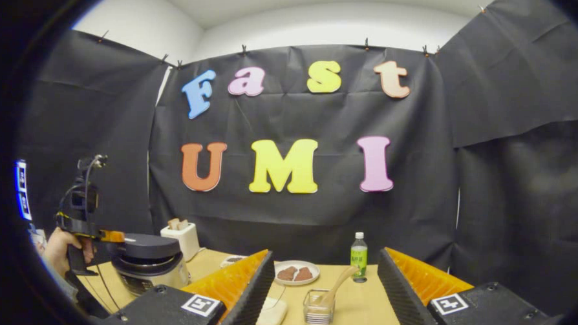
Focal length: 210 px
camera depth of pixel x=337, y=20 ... 126.4 centimeters
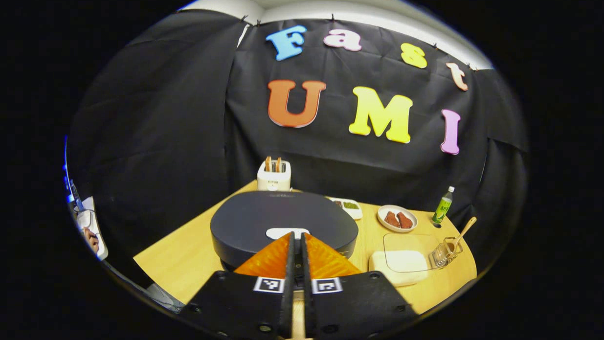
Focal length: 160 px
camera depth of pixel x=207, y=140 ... 71.8 centimeters
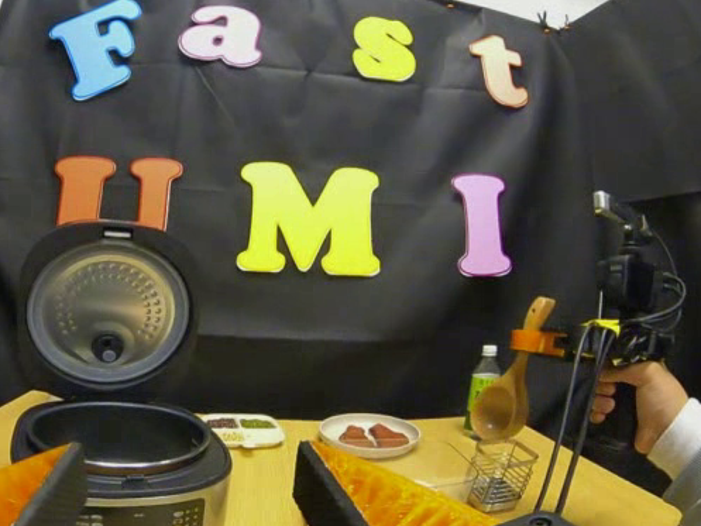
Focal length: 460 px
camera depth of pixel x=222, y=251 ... 95.6 centimeters
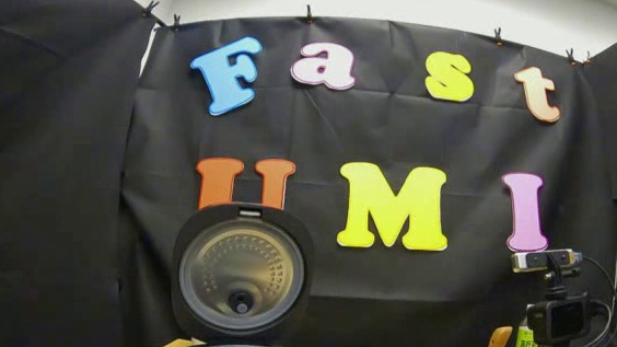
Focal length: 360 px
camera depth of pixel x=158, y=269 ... 96.6 centimeters
